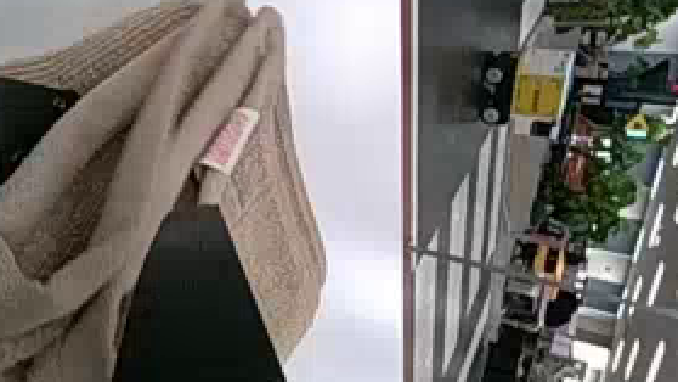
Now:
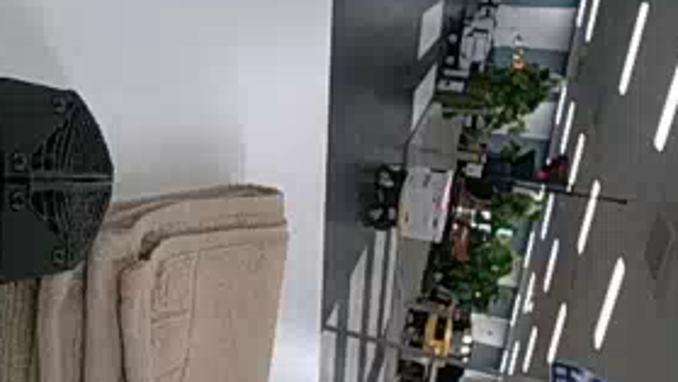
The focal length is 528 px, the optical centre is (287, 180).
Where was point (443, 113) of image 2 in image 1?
[556, 27]
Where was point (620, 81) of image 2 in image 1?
out of view
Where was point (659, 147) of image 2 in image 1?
out of view
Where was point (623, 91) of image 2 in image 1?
out of view
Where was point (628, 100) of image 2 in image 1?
out of view
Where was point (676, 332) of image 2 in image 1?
out of view
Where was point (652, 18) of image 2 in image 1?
out of view
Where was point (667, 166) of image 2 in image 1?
out of view
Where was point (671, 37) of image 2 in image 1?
out of view
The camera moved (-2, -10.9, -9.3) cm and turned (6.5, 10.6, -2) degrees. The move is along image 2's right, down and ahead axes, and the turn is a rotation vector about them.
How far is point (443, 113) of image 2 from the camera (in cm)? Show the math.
Match in image 1: (556, 27)
Lens distortion: small
Corrected for the turn = (556, 27) rotated by (-6.5, -10.6, 2) degrees = (441, 106)
Parallax in y = 106 - 113 = -7 px, too small to triangulate
Estimated depth: about 868.8 cm
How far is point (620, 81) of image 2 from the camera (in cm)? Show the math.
Match in image 1: out of view, so can't triangulate
Estimated depth: about 773.8 cm
